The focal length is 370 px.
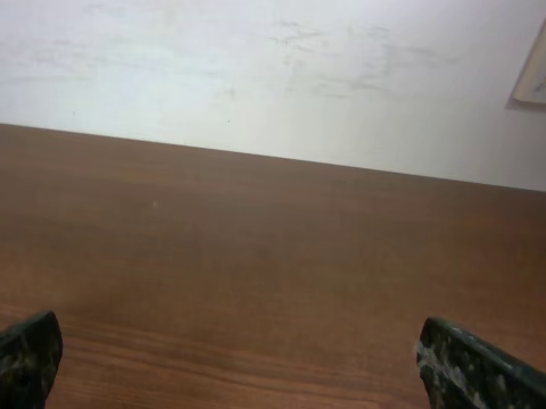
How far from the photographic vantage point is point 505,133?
1.958 ft

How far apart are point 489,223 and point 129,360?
1.594 ft

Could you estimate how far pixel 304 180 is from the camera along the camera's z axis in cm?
56.7

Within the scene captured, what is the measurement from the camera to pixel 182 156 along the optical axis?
585 millimetres

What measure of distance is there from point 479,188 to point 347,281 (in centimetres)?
37.2

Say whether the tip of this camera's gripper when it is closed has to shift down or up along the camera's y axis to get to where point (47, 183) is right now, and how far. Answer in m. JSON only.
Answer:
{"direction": "up", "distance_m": 0.062}

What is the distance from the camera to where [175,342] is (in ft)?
0.931

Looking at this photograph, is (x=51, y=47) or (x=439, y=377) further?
(x=51, y=47)

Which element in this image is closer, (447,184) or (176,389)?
(176,389)

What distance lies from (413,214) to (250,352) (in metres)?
0.327

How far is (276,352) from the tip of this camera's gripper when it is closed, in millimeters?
213

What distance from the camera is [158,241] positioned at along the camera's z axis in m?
0.390

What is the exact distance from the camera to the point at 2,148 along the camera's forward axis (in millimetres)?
528

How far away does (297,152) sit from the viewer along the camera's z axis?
623 millimetres

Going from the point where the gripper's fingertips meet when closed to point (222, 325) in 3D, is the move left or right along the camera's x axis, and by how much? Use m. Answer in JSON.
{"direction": "left", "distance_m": 0.034}

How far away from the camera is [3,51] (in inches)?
21.67

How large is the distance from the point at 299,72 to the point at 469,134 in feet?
0.930

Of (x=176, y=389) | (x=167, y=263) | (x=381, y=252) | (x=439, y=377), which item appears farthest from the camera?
(x=381, y=252)

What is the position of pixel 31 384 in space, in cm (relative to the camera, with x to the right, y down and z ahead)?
(-5.4, 4.0, 7.8)

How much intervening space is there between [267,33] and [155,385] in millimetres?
475

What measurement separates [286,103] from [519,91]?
336mm

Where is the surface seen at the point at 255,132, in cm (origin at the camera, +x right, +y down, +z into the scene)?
(-3.0, -11.9, 60.7)

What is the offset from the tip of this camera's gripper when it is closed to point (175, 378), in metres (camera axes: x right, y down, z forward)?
(-0.061, 0.090, 0.163)

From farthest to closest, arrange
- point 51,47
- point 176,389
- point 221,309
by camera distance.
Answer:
1. point 51,47
2. point 221,309
3. point 176,389

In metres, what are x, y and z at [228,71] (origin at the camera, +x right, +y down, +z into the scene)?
(-0.069, -0.205, 0.560)

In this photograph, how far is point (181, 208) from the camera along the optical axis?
0.452 m
